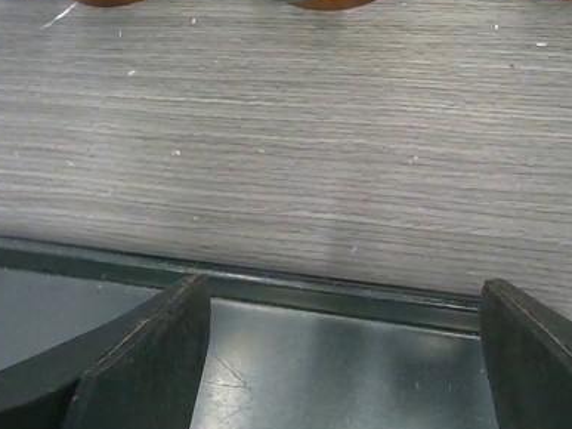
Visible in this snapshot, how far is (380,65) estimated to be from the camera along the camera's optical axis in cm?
27.0

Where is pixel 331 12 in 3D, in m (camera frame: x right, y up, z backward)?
(0.023, 0.098, -0.283)

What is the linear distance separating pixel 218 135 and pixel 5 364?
157 mm

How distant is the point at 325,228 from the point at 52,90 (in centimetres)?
17.4

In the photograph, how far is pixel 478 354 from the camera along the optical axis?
0.23m

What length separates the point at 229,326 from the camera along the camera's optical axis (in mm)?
269

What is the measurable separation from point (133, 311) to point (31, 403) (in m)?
0.05

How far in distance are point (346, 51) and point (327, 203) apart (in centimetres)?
7.4

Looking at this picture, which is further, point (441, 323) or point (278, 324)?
point (278, 324)

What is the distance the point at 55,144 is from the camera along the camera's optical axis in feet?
1.05

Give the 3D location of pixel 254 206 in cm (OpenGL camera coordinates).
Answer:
(-1.4, 0.4, -27.8)

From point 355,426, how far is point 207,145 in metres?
0.15

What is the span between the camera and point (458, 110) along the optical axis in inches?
10.00

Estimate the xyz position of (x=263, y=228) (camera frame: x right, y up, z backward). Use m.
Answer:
(-0.010, -0.007, -0.274)

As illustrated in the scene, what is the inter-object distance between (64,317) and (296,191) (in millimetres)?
132

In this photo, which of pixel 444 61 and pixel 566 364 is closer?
pixel 566 364

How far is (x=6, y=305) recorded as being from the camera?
31.2cm

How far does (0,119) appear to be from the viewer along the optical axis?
0.34m

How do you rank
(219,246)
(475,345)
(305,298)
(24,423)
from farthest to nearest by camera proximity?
(219,246), (305,298), (475,345), (24,423)

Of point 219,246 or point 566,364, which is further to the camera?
point 219,246

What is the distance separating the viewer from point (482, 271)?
238 mm

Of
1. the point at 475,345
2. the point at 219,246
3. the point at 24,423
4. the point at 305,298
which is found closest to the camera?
the point at 24,423

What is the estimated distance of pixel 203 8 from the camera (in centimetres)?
30.8
